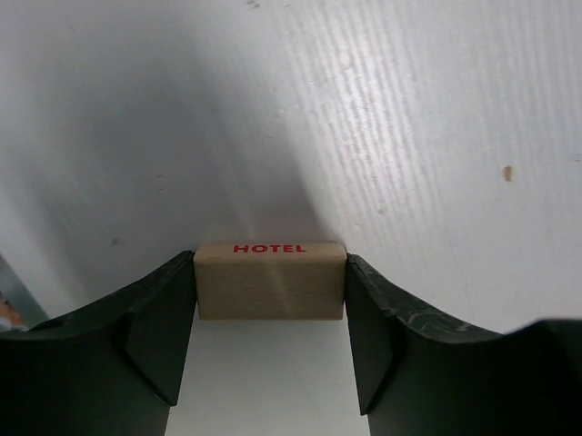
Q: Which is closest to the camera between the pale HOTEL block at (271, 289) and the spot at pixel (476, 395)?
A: That's the spot at pixel (476, 395).
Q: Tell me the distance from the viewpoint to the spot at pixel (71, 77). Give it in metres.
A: Its depth is about 0.125m.
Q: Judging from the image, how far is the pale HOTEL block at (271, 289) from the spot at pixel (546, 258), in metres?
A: Just about 0.128m.
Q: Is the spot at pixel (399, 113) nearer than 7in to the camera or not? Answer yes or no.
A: yes
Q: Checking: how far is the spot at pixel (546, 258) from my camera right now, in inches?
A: Estimated at 6.4in.
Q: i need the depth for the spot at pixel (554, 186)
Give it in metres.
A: Looks like 0.150m.
